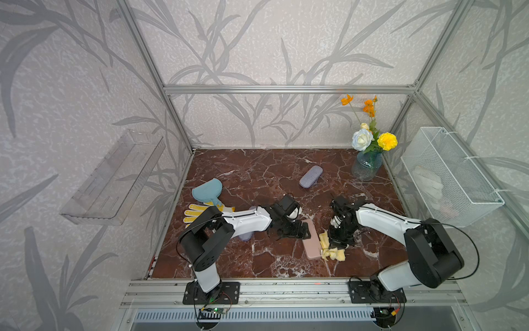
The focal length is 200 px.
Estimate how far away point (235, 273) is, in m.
0.801
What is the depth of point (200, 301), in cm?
73.1
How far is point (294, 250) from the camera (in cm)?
85.6
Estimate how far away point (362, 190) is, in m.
1.047
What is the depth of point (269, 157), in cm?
119.5
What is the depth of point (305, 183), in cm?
104.0
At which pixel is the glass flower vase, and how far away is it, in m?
(366, 164), 1.009 m
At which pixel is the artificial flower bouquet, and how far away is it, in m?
(376, 144), 0.862 m
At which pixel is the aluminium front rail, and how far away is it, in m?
(253, 294), 0.768 m
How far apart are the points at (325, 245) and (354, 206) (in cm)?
27.6
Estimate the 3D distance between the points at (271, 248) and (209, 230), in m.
0.415
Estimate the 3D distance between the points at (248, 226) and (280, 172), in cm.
58.1
